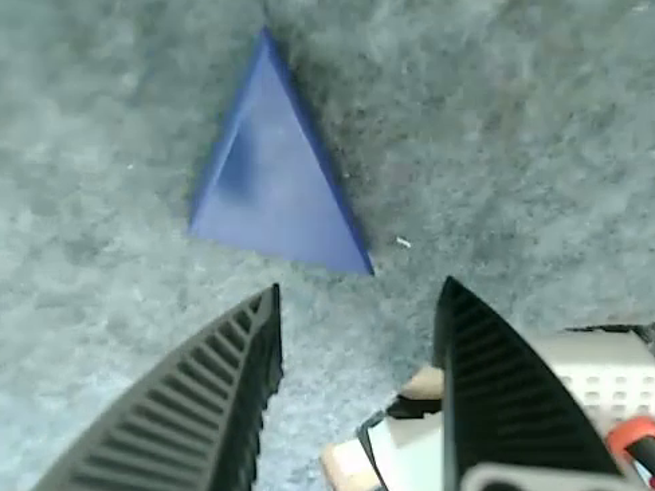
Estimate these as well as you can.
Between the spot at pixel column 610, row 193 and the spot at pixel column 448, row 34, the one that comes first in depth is the spot at pixel column 448, row 34.
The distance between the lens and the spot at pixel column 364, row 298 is 0.179 m.
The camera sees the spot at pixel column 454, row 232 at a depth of 0.166 m.
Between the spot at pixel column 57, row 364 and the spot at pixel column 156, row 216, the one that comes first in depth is the spot at pixel column 156, row 216.
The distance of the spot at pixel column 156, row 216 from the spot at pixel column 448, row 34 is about 0.078 m.
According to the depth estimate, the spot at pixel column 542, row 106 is 0.140 m from the camera.
